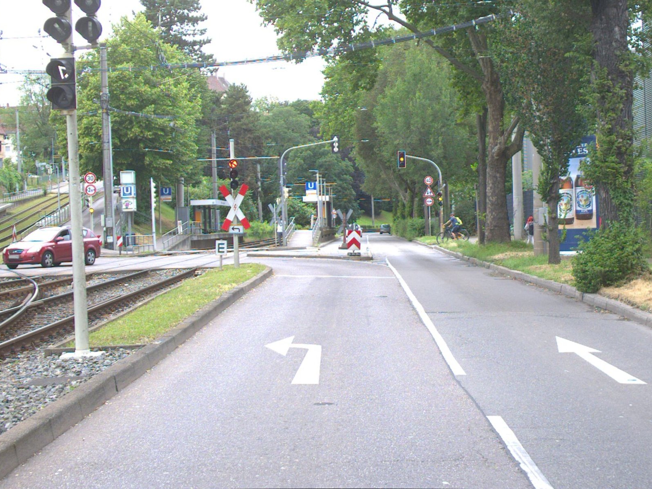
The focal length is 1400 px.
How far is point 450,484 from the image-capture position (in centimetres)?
797

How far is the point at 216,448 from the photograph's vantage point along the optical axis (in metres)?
9.36

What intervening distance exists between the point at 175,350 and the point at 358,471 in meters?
7.24

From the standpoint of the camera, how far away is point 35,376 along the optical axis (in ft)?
45.0

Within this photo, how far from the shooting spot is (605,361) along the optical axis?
15.1m

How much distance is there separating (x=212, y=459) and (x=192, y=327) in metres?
9.04

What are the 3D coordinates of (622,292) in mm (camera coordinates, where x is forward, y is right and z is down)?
(23660, 5041, 813)

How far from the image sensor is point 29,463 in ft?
28.3

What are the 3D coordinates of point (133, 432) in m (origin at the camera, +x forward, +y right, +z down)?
(9.99, -1.38, 1.34)

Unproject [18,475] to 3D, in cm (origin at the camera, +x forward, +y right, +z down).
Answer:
(830, -182, 136)

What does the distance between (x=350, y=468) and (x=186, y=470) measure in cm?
100

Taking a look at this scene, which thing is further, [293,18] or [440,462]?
[293,18]

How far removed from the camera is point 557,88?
33.3m

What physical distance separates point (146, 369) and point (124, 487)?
533cm

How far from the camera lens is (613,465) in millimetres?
8630

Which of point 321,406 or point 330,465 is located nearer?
point 330,465

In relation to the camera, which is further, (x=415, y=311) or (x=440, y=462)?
(x=415, y=311)

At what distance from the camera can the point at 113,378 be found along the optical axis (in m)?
12.0

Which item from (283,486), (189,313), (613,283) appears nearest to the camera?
(283,486)

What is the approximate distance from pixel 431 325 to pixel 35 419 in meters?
9.89

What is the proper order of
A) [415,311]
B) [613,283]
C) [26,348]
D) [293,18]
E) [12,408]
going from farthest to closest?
[293,18]
[613,283]
[415,311]
[26,348]
[12,408]

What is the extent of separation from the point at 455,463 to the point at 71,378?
5.85 meters

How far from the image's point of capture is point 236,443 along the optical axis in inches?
371
